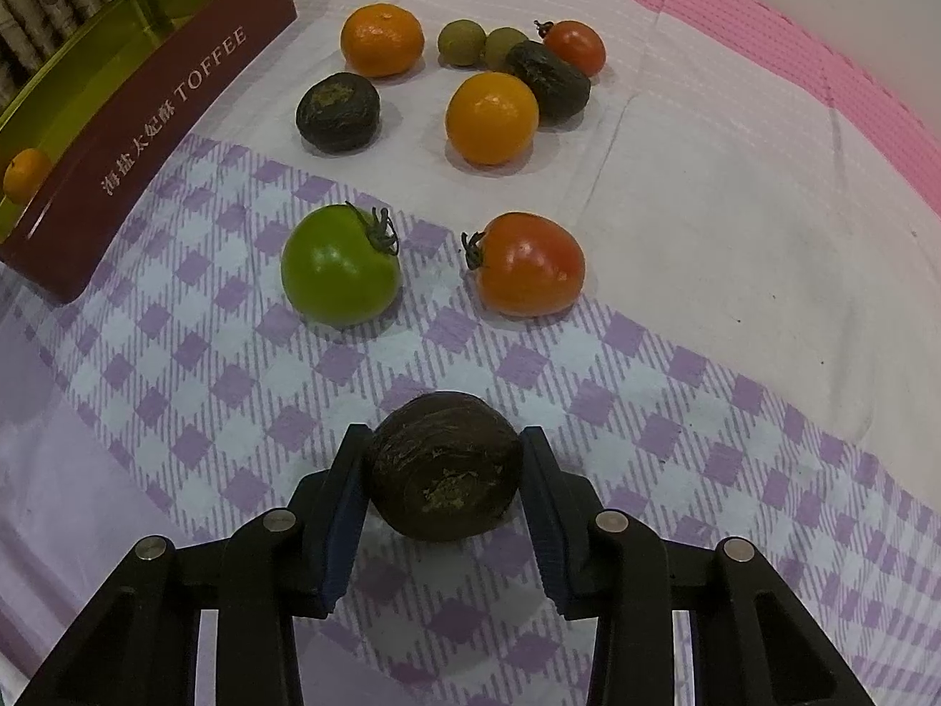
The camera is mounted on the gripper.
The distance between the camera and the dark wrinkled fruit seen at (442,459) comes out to 10.2cm.
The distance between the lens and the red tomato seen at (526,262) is 12.5cm.
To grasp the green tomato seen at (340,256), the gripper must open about 3.6cm.
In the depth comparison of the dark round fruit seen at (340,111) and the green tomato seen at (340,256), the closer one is the green tomato.
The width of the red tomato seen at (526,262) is 3.4cm.
